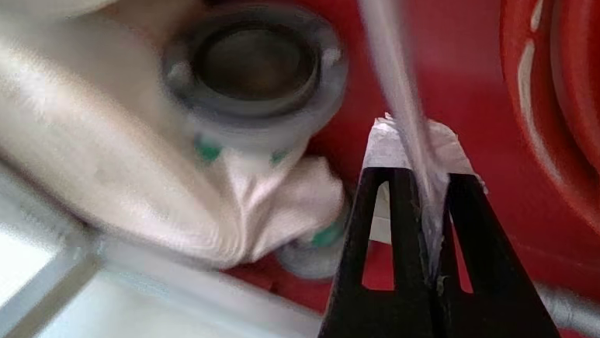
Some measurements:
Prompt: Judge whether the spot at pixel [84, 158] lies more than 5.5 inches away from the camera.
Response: yes

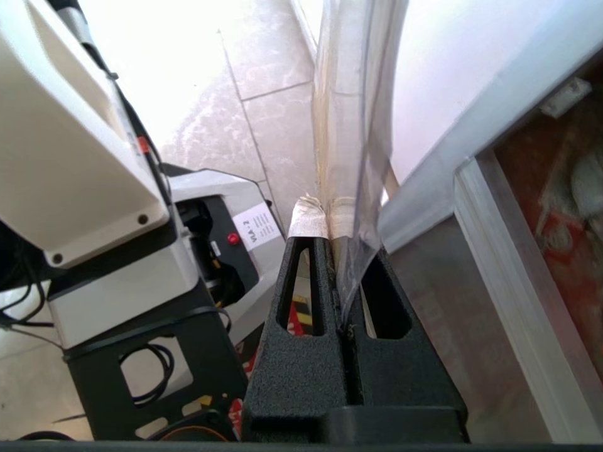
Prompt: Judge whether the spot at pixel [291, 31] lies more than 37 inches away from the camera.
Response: yes

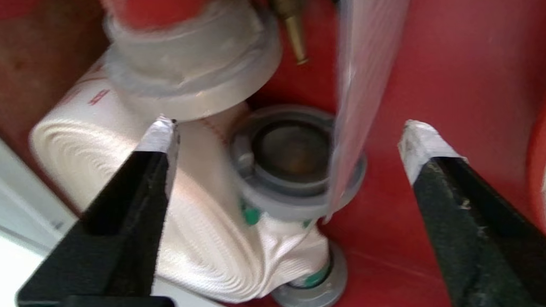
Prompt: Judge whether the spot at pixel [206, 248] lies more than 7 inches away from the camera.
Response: yes

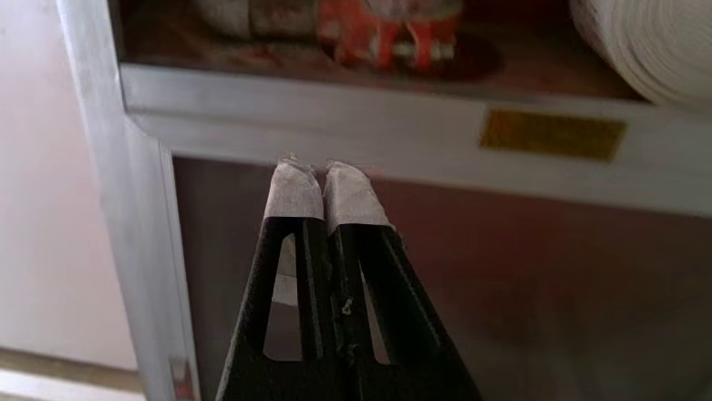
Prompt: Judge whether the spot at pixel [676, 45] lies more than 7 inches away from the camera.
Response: yes

